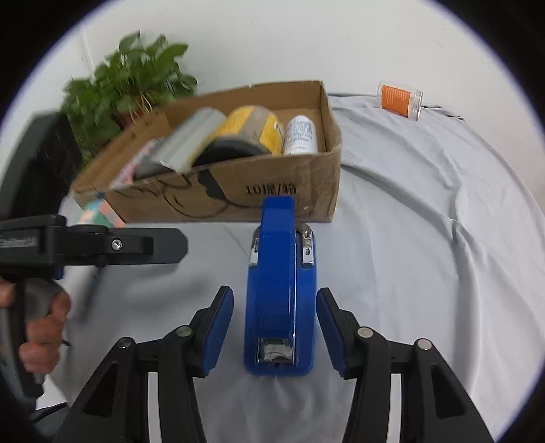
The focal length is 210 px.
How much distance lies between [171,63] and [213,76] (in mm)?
134

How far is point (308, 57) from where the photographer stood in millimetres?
379

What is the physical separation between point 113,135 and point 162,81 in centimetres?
20.5

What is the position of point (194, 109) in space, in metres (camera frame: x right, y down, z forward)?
(-0.180, -0.275, 0.404)

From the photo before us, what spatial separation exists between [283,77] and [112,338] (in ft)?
2.096

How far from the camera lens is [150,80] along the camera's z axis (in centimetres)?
36.8

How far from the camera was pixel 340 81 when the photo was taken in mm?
416

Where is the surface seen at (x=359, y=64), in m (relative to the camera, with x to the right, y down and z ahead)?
(0.216, -0.406, 0.364)

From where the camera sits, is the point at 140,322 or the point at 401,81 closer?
the point at 140,322

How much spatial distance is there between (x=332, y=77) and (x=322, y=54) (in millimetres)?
68

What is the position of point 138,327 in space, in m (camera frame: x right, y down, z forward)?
(-0.163, 0.122, 0.196)

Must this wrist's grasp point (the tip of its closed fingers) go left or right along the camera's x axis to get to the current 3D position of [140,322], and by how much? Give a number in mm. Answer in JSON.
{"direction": "left", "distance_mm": 163}

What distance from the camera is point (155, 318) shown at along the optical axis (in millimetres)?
205

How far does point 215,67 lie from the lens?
0.427 metres

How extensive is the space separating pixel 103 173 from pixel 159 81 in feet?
0.931

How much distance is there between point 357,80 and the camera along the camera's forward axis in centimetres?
40.1

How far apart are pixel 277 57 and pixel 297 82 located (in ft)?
0.516

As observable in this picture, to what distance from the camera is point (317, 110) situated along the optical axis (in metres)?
0.374

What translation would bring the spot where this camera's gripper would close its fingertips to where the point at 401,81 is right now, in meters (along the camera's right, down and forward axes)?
(0.335, -0.419, 0.231)

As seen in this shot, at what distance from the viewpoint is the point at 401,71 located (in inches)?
13.37

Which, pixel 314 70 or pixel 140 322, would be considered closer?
pixel 140 322

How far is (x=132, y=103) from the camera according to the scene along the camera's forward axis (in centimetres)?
37.2

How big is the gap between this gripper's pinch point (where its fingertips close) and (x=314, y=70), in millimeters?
526
